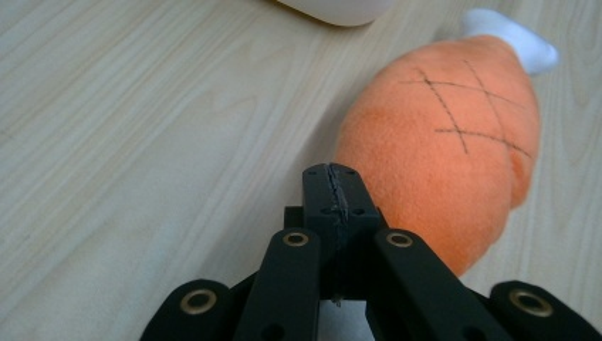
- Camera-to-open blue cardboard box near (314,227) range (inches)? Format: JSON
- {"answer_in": null}
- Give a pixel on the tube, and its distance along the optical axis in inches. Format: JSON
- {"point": null, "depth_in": null}
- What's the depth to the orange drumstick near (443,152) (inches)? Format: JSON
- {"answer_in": 3.7}
